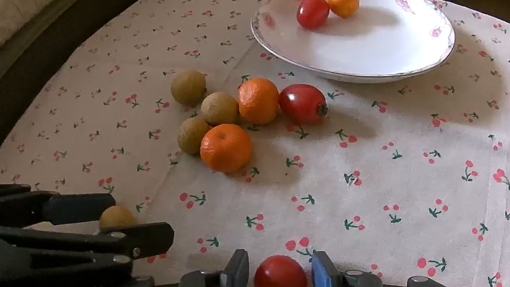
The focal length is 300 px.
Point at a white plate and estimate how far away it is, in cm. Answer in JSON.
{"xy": [396, 36], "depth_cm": 25.3}
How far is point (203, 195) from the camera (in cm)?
20.4
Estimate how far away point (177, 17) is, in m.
0.327
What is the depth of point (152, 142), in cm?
23.1
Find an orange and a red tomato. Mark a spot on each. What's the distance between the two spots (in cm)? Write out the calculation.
Orange: at (226, 146), depth ~ 19.2 cm
Red tomato: at (279, 278), depth ~ 13.2 cm
Offset across the image ~ 7.6 cm
Depth offset = 19.2 - 13.2 = 6.0 cm
Distance = sqrt(offset across the image**2 + depth offset**2) = sqrt(7.6**2 + 6.0**2) = 9.7 cm
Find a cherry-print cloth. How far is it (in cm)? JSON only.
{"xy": [453, 175], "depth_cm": 18.7}
